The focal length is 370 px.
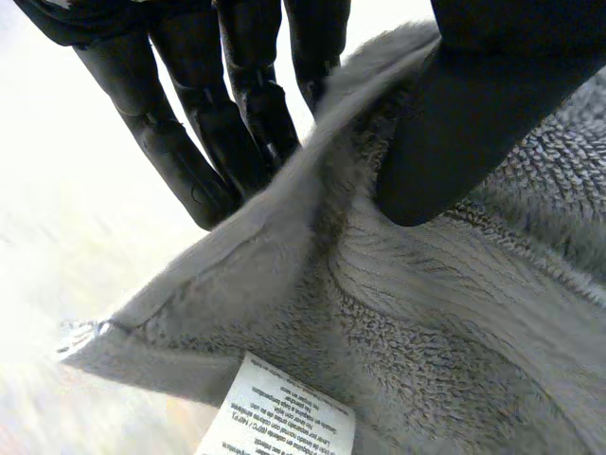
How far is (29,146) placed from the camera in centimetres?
59.5

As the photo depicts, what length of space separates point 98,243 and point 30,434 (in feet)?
0.842

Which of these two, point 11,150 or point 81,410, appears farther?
point 11,150

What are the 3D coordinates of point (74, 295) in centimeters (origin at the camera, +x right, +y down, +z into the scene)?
(-32.8, 9.2, 52.7)

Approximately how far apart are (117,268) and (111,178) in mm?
142

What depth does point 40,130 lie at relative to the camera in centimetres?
60.4

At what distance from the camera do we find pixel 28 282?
0.539 m

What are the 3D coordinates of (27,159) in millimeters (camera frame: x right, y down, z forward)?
(-442, -114, 590)

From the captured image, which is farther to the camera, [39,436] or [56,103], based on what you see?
[56,103]

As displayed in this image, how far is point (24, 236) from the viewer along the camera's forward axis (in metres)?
0.559

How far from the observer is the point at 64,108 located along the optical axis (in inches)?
23.73

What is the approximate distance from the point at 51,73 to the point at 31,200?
22.2cm

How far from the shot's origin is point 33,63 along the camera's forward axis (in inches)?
24.74

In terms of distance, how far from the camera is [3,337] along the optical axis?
0.527 m

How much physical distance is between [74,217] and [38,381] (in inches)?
9.17

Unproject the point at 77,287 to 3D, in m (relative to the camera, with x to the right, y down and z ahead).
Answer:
(-0.326, 0.082, 0.531)

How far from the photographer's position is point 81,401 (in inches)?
18.74

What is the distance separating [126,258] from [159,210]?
0.266ft

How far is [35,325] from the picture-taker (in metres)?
0.517

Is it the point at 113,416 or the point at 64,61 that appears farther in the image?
the point at 64,61
